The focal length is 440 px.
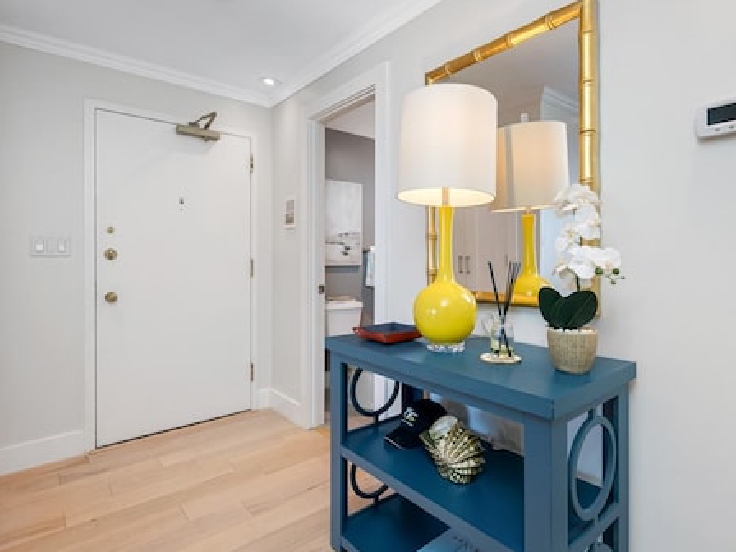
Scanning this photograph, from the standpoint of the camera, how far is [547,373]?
45.8 inches

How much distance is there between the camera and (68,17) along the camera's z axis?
2.28 m

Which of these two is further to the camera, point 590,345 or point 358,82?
point 358,82

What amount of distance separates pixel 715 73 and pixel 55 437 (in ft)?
11.0

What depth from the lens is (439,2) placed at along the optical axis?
6.03 ft

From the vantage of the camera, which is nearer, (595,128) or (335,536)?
(595,128)

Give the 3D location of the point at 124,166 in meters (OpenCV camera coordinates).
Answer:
(-1.45, -0.67, 2.78)

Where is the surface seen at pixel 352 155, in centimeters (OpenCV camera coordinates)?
(-12, -108, 390)

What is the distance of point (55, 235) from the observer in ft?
8.53

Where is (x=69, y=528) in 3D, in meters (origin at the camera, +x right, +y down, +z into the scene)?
(-1.21, 1.03, 1.99)

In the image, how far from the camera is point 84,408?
8.93 ft

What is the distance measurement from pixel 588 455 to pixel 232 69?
2.85 meters

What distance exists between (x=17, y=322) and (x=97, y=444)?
0.82m

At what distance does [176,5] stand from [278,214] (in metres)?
1.38

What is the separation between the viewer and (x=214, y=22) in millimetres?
2268

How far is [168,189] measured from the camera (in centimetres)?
292

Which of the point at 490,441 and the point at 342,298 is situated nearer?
the point at 490,441

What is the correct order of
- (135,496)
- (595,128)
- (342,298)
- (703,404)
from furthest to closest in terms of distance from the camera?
(342,298), (135,496), (595,128), (703,404)

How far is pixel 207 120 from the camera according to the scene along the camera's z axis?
3.02 meters

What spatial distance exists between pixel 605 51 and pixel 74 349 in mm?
2983

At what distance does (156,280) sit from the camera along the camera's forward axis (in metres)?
2.92

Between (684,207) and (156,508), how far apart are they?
2383mm

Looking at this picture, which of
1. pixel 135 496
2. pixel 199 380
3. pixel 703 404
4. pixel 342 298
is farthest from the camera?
pixel 342 298
